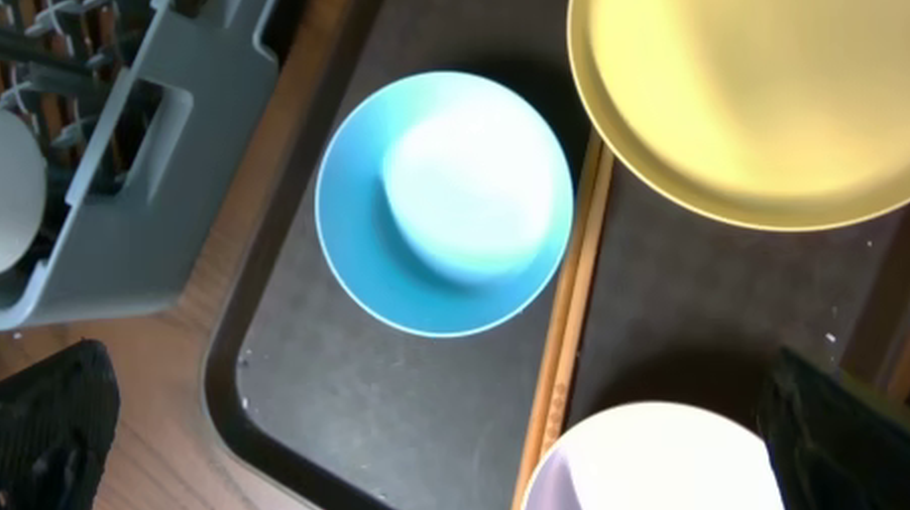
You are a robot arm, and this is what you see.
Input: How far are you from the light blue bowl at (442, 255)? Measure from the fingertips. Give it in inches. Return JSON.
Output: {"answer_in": 9.5}
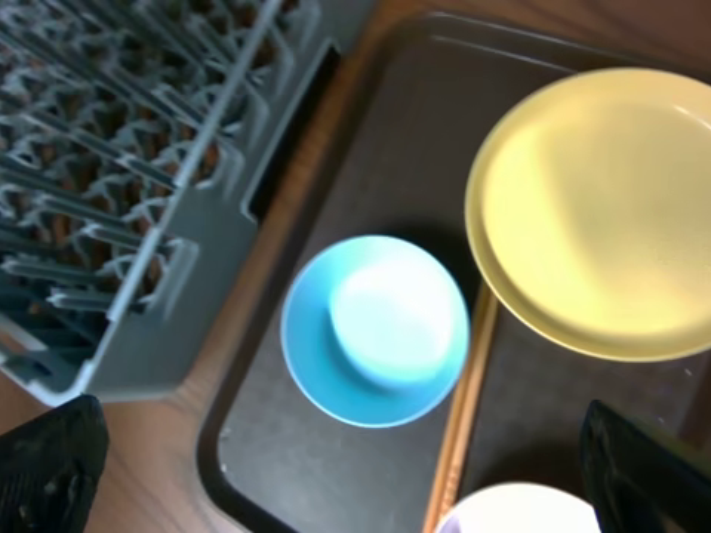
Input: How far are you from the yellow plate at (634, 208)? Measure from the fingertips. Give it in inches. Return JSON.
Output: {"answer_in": 11.8}
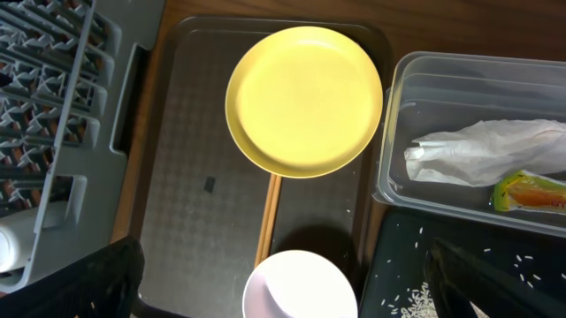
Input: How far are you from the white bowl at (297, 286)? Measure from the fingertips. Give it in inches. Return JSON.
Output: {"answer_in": 10.7}
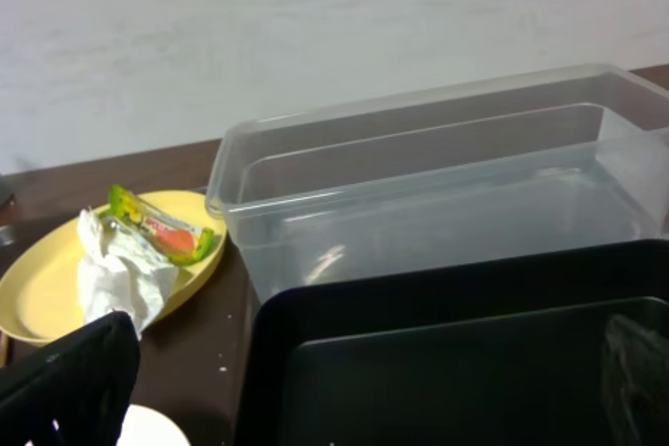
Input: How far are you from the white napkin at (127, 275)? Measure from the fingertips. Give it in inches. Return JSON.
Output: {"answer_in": 12.4}
